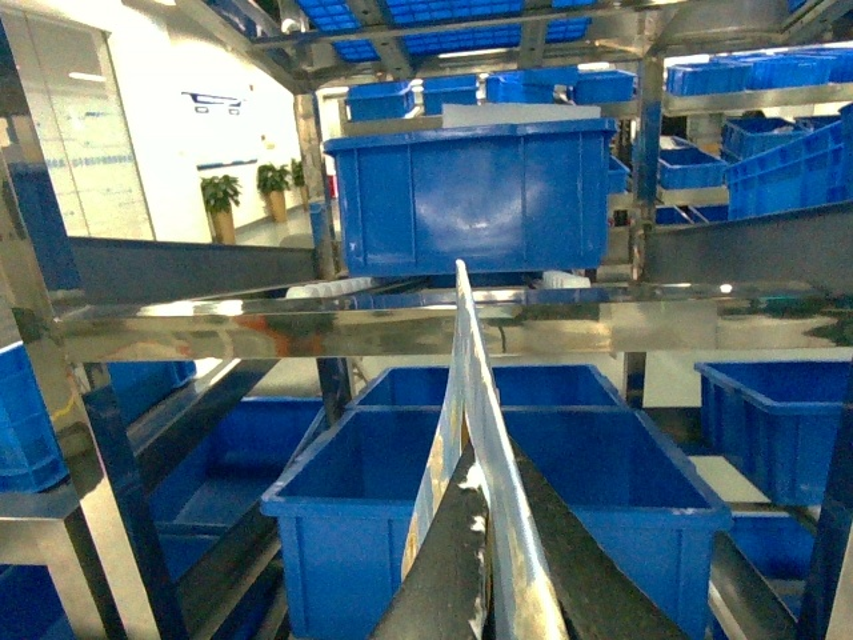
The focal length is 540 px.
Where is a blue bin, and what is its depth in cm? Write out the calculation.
Pixel: (504, 196)
Endpoints: (340, 209), (606, 192)
Size in the image = √((606 - 340)² + (209 - 192)²) = 267 px
Real size ≈ 32.6 cm
Depth = focal length · real size / size in the image = 540 · 32.6 / 267 = 65.9 cm
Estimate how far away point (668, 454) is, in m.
0.646
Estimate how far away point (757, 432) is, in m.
0.875
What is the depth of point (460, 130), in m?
0.626
